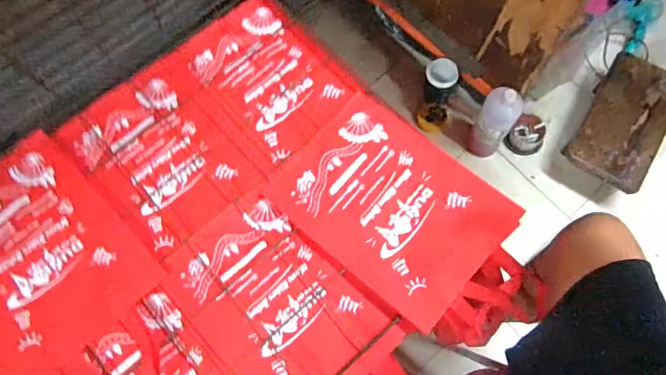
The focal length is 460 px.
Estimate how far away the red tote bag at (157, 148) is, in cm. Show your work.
Edges: (111, 89), (218, 215)
Physical size ~ 28.6 cm
Size in pixels = sqrt((218 - 111)**2 + (215 - 89)**2) = 165 px
Distance from the camera = focal length * physical size / size in pixels = 460 * 28.6 / 165 = 79.7 cm
